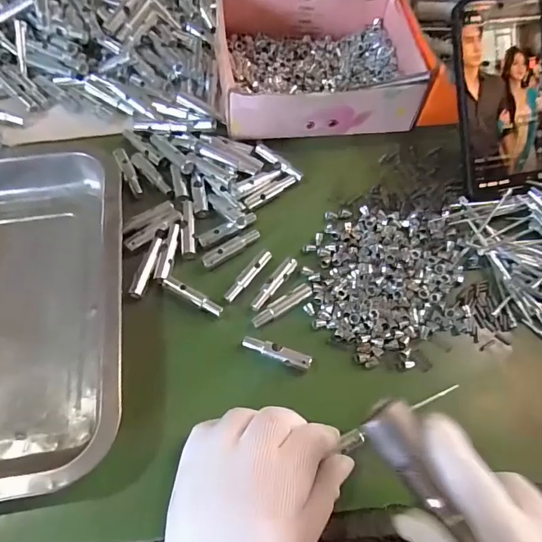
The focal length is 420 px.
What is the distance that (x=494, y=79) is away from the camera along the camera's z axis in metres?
0.351

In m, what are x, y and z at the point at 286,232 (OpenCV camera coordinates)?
(0.014, -0.032, 0.353)

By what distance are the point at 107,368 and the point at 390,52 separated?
1.254 feet

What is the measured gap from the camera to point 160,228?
1.137ft

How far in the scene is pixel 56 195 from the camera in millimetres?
368

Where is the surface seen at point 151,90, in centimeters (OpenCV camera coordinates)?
(-11.2, -17.0, 41.2)

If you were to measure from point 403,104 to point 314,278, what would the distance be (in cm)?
18.0

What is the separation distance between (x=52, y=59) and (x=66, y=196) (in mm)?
146

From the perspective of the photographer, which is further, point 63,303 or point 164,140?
point 164,140

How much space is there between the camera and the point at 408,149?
393 mm

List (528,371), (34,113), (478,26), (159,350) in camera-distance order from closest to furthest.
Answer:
(159,350)
(478,26)
(34,113)
(528,371)

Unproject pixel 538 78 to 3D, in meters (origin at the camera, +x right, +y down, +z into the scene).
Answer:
(0.226, -0.162, 0.354)

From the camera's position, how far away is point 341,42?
1.446 feet

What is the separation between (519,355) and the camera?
57.6 centimetres

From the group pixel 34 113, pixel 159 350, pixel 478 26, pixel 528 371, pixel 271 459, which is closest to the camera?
pixel 271 459

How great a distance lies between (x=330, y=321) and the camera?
1.032ft

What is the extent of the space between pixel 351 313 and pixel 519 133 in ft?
0.711

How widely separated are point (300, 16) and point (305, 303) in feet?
0.976

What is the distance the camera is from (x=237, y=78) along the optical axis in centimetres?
40.5

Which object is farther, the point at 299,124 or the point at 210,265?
the point at 299,124

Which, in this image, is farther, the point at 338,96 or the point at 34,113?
the point at 34,113

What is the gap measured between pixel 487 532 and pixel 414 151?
1.024 ft

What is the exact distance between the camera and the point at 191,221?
1.154 feet
